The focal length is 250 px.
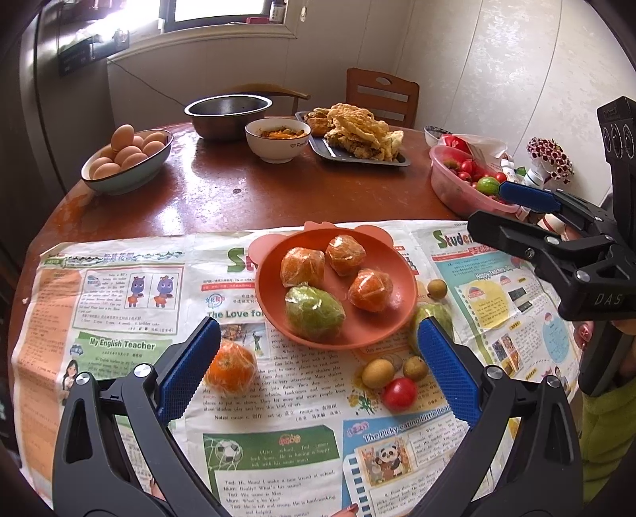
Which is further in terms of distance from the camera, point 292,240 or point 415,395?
point 292,240

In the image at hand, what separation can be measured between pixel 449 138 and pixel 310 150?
31.5 centimetres

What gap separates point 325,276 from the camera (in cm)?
25.5

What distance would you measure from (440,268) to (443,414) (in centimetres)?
18.5

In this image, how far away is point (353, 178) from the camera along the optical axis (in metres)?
0.406

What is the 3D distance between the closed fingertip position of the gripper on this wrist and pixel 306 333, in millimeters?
62

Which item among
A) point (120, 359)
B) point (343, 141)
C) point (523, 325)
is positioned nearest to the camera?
point (120, 359)

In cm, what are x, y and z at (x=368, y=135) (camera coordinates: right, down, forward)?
(9.5, -22.6, 42.0)

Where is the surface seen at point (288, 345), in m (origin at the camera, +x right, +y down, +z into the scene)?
(-0.026, 0.078, 0.202)

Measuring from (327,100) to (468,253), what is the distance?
3.838 ft

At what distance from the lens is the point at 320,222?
12.46 inches

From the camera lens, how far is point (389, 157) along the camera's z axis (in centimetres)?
44.8

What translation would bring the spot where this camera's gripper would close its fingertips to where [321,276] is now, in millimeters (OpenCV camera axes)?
(3, -15, 93)

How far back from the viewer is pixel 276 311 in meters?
0.204

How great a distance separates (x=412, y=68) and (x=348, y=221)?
1255mm

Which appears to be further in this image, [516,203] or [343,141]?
[343,141]

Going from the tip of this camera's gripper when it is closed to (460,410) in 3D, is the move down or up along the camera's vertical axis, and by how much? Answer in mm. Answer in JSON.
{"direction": "down", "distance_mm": 21}

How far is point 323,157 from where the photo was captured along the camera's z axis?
0.408 metres

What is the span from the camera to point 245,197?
0.328 metres

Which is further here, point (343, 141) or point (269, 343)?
point (343, 141)

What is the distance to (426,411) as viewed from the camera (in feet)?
0.569

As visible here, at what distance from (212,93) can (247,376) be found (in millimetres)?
1223

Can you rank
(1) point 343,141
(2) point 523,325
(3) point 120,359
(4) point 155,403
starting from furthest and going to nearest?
(1) point 343,141
(2) point 523,325
(3) point 120,359
(4) point 155,403

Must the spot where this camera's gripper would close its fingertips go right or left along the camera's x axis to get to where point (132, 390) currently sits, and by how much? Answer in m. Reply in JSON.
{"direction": "left", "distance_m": 0.061}

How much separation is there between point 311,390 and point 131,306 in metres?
0.193

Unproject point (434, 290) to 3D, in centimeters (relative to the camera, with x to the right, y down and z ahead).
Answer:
(13.0, 4.0, 25.0)

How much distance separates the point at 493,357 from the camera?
0.214m
